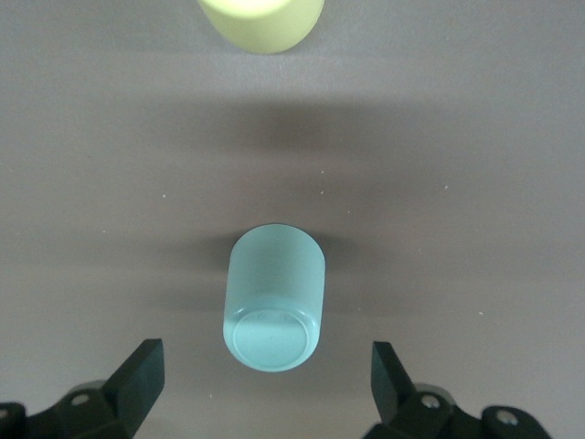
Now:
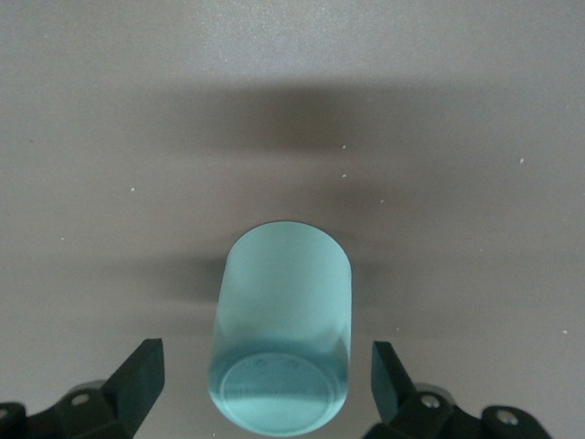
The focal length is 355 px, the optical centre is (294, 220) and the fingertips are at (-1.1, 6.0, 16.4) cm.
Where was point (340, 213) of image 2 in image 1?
[319, 219]
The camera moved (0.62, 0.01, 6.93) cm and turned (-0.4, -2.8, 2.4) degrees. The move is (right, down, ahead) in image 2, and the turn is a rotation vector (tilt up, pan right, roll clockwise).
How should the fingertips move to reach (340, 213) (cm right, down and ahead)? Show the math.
Match in image 1: (319, 219)
Lens distortion: small
Corrected for the turn = (319, 219) rotated by (0.4, 2.8, -2.4) degrees = (336, 215)
Parallax in x = 336 − 340 = -4 px, too small to triangulate
Depth ≈ 19.4 cm
Right of the camera = (x − centre x) × depth / focal length = (340 − 294) × 19.4 / 355 = 2.5 cm
Down from the camera = (y − centre y) × depth / focal length = (213 − 220) × 19.4 / 355 = -0.4 cm
Offset = (right, down, depth) − fingertips = (2.5, -0.4, 19.4) − (-1.1, 6.0, 16.4) = (3.6, -6.4, 3.0) cm
Between the fingers? no
